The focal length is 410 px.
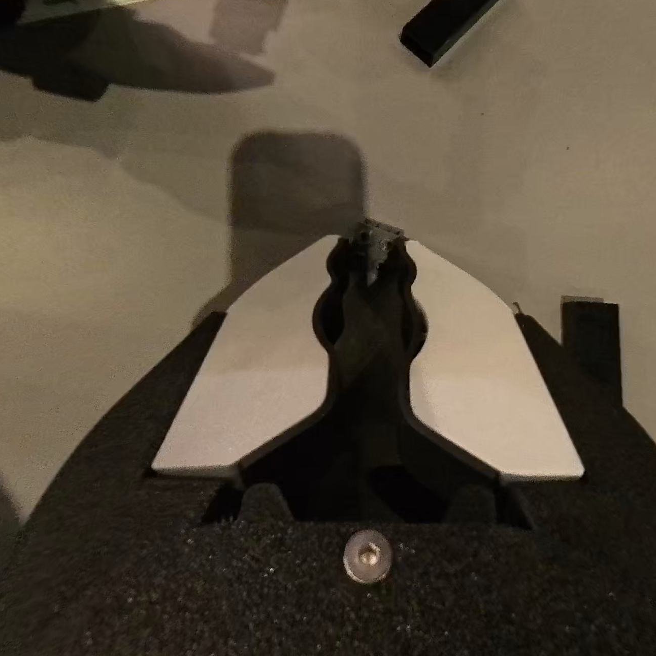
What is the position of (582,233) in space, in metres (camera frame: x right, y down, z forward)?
(0.095, -0.035, 0.139)

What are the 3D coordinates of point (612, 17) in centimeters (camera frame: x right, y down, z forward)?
(11.6, -12.6, 14.0)

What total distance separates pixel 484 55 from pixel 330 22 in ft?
0.204

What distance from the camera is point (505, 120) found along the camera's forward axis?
142 millimetres

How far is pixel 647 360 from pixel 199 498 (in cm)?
15.1

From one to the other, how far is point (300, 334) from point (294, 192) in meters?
0.076

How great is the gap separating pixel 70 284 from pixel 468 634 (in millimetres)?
154

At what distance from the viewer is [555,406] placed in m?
0.072

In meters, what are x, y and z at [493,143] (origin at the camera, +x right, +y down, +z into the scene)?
(0.063, -0.070, 0.142)

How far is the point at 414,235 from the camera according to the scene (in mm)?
144

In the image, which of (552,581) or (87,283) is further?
(87,283)

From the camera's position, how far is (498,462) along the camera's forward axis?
0.065 meters

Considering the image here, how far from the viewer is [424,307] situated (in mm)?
95

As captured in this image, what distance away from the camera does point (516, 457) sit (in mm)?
65

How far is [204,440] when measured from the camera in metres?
0.072

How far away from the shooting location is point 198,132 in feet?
0.489

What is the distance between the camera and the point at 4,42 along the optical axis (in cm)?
15.4

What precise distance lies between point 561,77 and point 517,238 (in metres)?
0.069

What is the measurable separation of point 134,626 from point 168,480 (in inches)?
0.78

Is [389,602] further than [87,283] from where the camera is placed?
No
